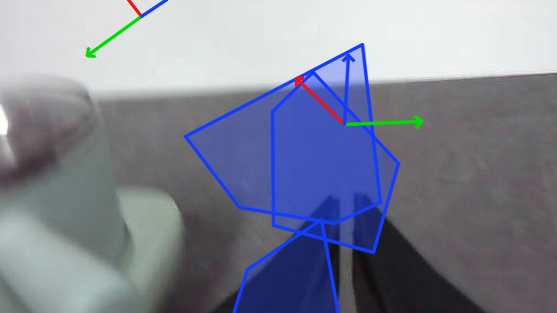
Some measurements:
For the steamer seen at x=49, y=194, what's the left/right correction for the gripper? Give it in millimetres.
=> 146 millimeters left.
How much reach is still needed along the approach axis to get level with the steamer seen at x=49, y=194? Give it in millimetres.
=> 110 millimeters along the approach axis.
